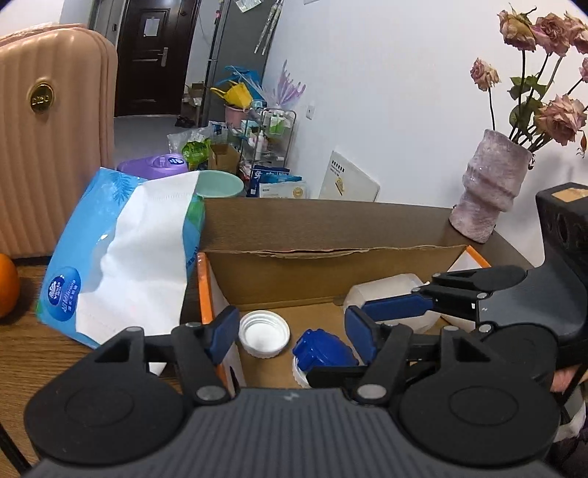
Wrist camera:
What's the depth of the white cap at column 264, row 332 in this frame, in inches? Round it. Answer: 8
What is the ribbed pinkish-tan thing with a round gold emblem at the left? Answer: A hard-shell suitcase
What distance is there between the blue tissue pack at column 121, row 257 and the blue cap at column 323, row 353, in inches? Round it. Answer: 6
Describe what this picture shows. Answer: A black robotic gripper reaches into an open cardboard box holding items with white and blue caps, on a wooden table with a blue packet, a suitcase and a vase of flowers around it.
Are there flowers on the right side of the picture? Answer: Yes, there are dusty pink flowers in a vase at the upper right.
